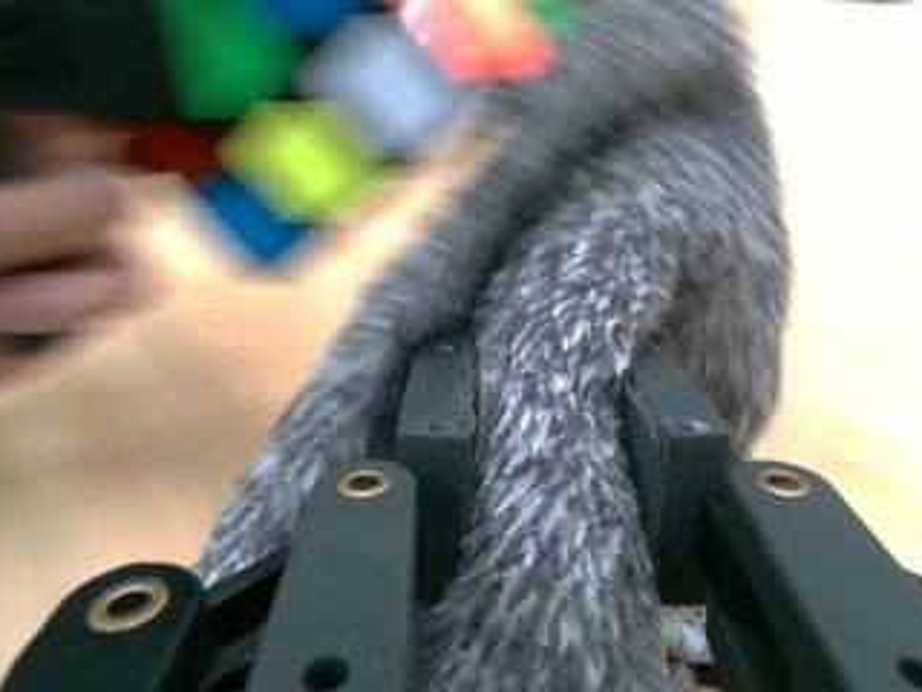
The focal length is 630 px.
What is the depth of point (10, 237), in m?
0.146
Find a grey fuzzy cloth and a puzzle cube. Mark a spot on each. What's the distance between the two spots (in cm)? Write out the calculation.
Grey fuzzy cloth: pixel (606, 246), depth ≈ 9.2 cm
Puzzle cube: pixel (295, 151), depth ≈ 9.9 cm
Gap in the image plane ≈ 5.0 cm
Depth gap = 9.9 - 9.2 = 0.7 cm
Straight-line distance = √(gap in the image plane² + depth gap²) = √(5.0² + 0.7²) = 5.0 cm
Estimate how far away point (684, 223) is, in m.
0.096
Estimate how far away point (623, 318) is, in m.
0.088
